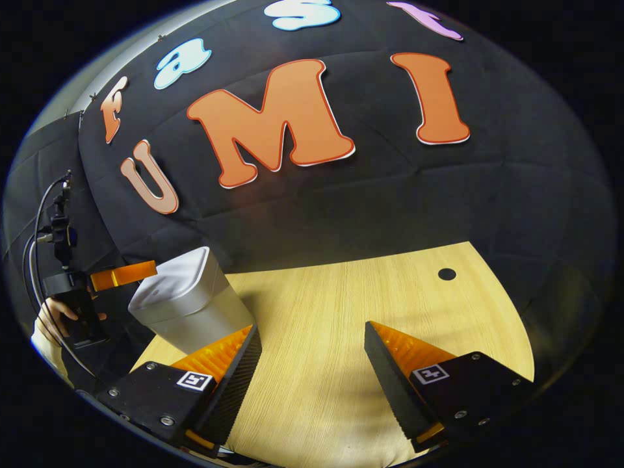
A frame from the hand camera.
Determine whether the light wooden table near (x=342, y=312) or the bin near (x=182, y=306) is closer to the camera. The bin.
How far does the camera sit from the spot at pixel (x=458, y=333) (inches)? Around 14.3 inches.
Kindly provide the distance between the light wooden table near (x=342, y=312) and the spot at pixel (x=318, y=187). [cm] Around 40.6 centimeters.
